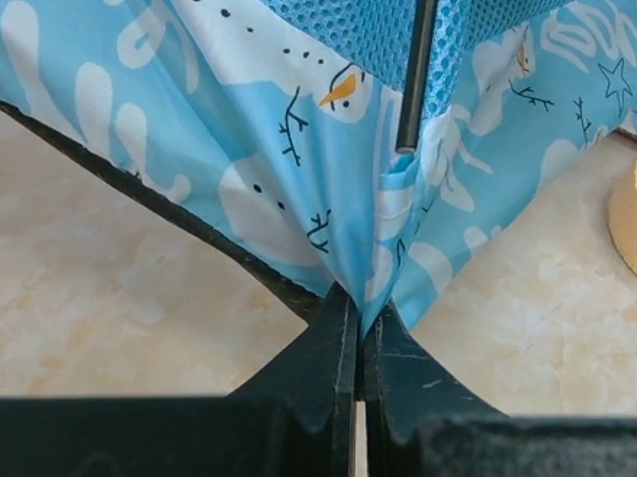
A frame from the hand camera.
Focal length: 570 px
Tell me the distance from the viewpoint to the spot at (501, 437). [centimeters] Just the number. -> 3.2
Tell me the distance from the viewpoint to the spot at (106, 261). [centimeters] Just the number. -> 31.5
Tell me the distance from the viewpoint to the spot at (631, 219). [centimeters] Just the number. -> 30.9
Tell me the distance from the viewpoint to the spot at (373, 299). [centimeters] Just the number. -> 11.7
Tell me the distance from the viewpoint to the spot at (251, 368). [centimeters] Just the number. -> 28.1
